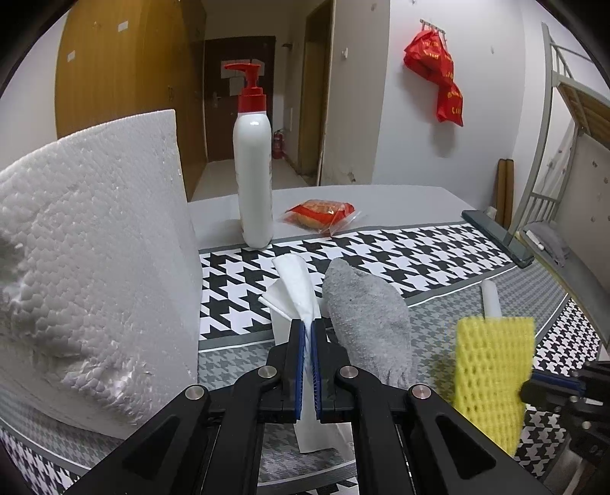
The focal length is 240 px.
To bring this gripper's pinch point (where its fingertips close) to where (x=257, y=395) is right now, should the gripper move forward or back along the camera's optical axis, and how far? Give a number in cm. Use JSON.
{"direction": "back", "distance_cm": 6.5}

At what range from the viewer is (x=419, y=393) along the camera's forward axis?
0.202 ft

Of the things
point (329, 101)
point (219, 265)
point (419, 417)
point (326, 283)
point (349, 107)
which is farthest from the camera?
point (329, 101)

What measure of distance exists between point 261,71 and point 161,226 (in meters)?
3.724

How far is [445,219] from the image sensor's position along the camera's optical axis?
35.6cm

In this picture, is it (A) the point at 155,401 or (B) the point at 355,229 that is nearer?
(A) the point at 155,401

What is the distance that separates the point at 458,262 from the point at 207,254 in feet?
1.020

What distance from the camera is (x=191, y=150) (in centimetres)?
210.8

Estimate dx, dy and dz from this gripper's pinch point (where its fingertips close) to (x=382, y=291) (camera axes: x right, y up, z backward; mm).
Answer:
(54, 16, -31)

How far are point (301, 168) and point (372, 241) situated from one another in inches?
102.71

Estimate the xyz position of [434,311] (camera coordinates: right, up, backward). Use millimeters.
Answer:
(122, -44, -198)

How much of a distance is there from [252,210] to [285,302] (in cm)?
12.8

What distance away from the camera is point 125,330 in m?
0.065

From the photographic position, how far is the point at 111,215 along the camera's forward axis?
0.201ft

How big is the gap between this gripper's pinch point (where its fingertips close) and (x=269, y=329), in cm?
6.0

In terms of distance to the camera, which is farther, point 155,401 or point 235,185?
point 235,185

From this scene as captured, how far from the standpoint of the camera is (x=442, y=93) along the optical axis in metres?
0.929

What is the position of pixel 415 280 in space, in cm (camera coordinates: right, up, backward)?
(11.5, -1.7, -23.0)

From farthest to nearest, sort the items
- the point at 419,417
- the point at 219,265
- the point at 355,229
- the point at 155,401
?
1. the point at 355,229
2. the point at 219,265
3. the point at 155,401
4. the point at 419,417

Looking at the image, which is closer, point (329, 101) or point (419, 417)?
point (419, 417)

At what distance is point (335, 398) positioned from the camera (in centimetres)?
6.6

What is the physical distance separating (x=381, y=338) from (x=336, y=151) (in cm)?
177.5

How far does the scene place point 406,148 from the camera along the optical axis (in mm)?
1169

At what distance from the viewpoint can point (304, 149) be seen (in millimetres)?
2492

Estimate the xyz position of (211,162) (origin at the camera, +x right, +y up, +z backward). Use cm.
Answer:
(-149.2, 160.5, -318.9)

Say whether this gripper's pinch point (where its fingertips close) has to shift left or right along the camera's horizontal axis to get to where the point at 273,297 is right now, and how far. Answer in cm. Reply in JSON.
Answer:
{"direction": "left", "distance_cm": 2.0}

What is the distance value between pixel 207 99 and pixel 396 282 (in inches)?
145.63
